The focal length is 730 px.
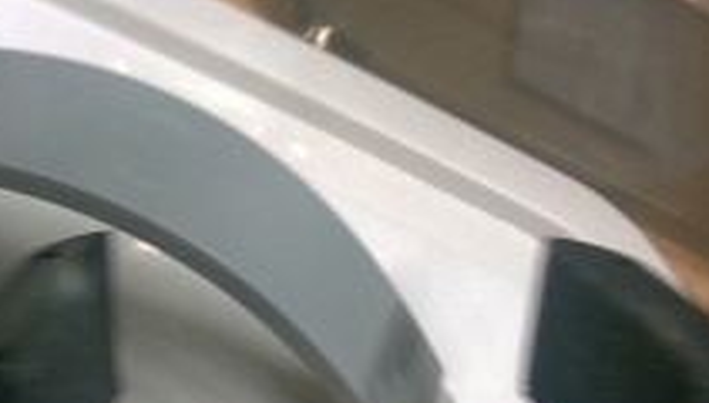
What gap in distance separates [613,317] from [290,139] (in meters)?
0.094

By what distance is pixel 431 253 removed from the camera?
0.538 ft

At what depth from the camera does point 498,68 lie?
0.698 ft

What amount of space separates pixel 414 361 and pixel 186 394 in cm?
4.0

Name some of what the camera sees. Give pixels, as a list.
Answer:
- clear bin (593, 48)

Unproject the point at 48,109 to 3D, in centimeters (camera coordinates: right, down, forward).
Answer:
(-3.5, -1.1, 8.0)

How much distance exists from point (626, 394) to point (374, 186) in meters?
0.092

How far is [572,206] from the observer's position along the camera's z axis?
18.6 cm

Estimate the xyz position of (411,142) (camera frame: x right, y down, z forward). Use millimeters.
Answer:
(13, -13, 175)

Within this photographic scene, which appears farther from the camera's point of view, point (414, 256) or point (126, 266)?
point (414, 256)

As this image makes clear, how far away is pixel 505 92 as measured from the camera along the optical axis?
208 millimetres

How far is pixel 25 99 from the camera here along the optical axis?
0.082 metres

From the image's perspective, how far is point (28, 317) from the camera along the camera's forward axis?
0.230ft

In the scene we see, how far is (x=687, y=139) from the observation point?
0.232m

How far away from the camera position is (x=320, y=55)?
0.589 feet

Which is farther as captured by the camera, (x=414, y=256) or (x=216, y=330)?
(x=414, y=256)

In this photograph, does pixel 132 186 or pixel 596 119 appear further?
pixel 596 119

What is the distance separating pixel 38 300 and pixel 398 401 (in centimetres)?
6.2
